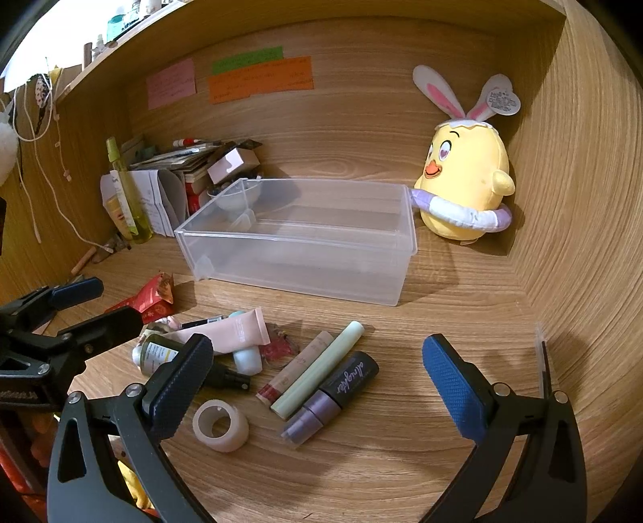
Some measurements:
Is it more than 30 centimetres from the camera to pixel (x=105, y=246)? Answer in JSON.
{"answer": true}

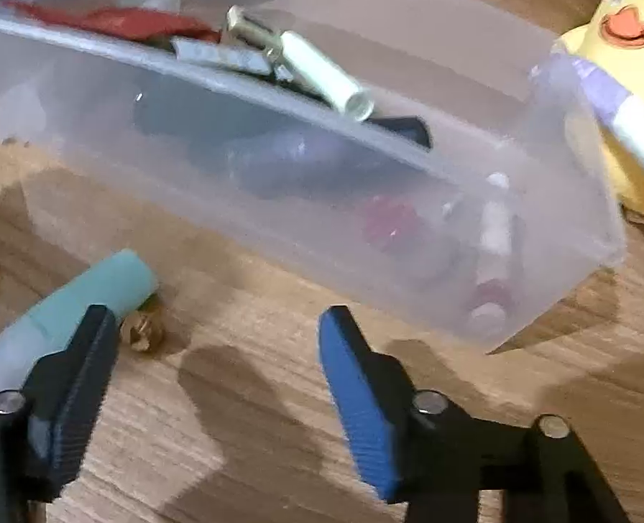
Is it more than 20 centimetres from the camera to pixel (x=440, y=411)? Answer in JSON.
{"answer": false}

